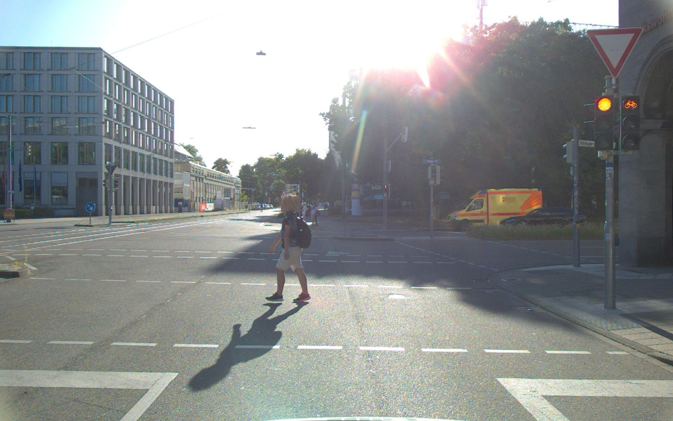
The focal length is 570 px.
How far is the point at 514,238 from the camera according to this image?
24432 mm

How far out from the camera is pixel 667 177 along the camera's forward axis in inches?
550

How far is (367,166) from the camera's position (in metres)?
46.4

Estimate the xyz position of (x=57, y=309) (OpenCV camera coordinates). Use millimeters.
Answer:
(-4211, 1444, 8383)

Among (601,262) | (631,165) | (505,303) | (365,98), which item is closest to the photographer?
(505,303)

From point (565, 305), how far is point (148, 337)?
6.56 meters

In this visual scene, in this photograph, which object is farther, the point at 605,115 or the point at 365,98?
the point at 365,98

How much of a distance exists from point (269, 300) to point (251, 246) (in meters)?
11.7

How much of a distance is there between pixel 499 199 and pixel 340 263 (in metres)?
24.4

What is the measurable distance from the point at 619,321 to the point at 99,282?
9176 millimetres

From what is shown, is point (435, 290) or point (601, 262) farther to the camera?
point (601, 262)

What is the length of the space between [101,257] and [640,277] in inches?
539

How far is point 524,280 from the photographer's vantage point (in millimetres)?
12270

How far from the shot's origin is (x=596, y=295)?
33.0ft

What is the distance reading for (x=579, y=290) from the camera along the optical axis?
10664mm

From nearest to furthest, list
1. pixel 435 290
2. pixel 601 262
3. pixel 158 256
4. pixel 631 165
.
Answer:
1. pixel 435 290
2. pixel 631 165
3. pixel 601 262
4. pixel 158 256

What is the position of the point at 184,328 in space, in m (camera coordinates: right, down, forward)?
(-2.02, 1.48, 7.24)

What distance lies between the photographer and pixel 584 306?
9142 millimetres

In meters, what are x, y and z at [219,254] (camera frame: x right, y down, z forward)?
(-3.79, 1.41, 17.45)

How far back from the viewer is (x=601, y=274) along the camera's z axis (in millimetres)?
12571

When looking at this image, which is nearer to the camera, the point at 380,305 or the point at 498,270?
the point at 380,305

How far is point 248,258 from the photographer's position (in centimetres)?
1654

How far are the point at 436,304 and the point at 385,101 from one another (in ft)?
126
